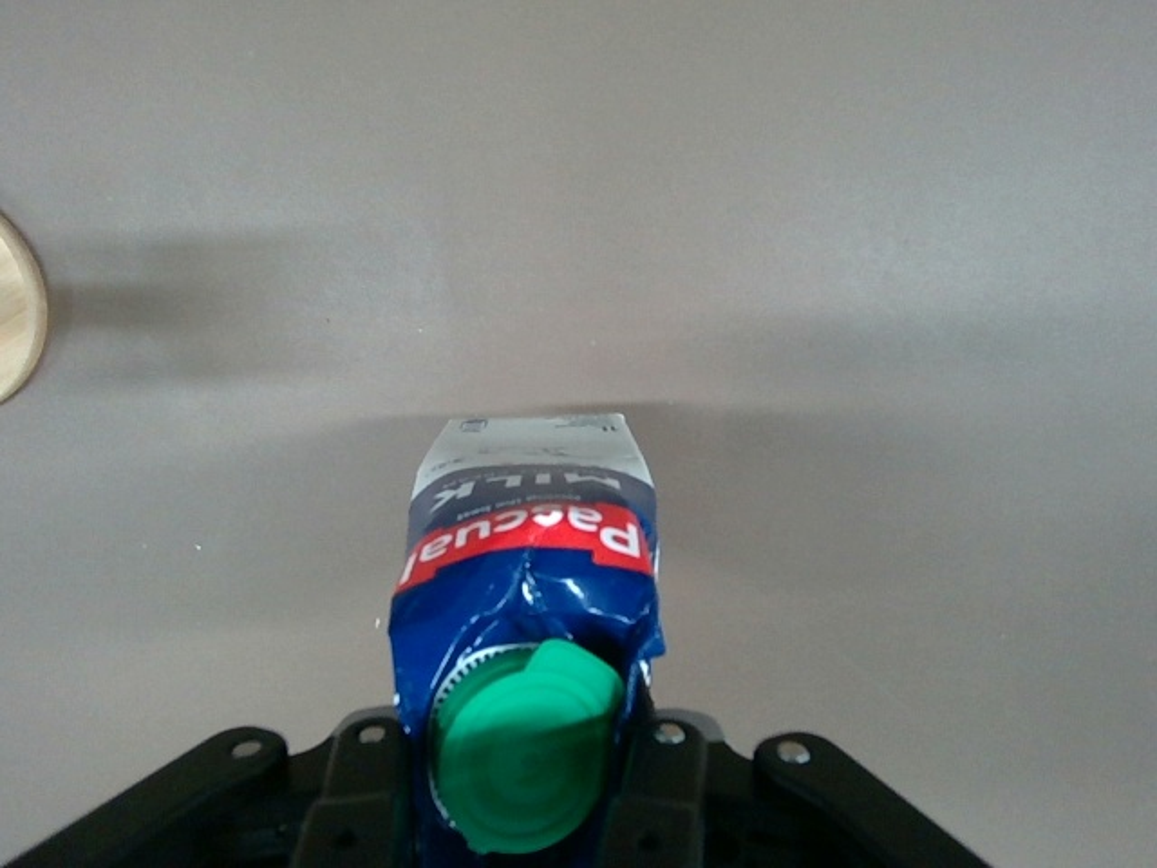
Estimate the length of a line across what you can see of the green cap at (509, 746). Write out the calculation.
Real size ~ 3.0 cm
Edge pixels: (432, 746), (611, 746)
Apparent size = 611 - 432 = 179 px
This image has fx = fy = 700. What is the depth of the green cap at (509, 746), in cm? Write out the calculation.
Depth = focal length * real size / apparent size = 700 * 3.0 / 179 = 11.7 cm
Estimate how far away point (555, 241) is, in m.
0.371
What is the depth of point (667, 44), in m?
0.357
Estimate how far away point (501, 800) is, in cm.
11.4
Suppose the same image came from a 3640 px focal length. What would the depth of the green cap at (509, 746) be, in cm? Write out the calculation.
Depth = focal length * real size / apparent size = 3640 * 3.0 / 179 = 61.0 cm
